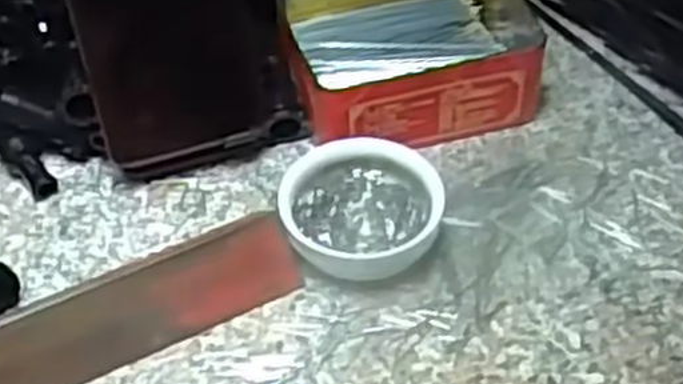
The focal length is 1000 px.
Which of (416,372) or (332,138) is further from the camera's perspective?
(332,138)

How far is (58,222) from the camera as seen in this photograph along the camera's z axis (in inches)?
18.76

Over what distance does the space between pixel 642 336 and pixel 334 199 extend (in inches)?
5.83

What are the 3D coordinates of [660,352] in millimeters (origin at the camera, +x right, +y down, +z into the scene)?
(133, 67, 419)

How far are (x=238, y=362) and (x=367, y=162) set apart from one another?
114 mm

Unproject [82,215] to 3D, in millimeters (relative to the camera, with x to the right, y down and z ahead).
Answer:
(-124, 11, 480)

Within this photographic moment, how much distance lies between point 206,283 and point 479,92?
16.6 cm

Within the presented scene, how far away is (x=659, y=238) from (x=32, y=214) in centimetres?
29.5

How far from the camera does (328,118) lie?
1.561 ft

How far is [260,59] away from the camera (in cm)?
48.8

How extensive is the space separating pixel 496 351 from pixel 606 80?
19.0cm

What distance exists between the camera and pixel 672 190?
1.585 feet

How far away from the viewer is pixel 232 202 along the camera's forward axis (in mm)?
484

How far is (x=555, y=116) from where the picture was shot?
52.0 cm

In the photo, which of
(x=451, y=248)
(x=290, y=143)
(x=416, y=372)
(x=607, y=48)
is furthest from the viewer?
(x=607, y=48)

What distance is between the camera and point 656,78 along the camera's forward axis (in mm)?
540

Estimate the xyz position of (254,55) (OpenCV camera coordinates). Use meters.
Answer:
(-0.043, -0.067, 0.487)

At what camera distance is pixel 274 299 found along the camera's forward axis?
44.0 cm

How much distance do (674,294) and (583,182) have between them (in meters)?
0.07

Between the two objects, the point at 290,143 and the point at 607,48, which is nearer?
the point at 290,143

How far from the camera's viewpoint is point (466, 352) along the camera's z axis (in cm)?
42.1

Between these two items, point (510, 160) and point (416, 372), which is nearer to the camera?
point (416, 372)

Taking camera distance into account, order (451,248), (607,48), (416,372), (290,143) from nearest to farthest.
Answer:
(416,372) < (451,248) < (290,143) < (607,48)
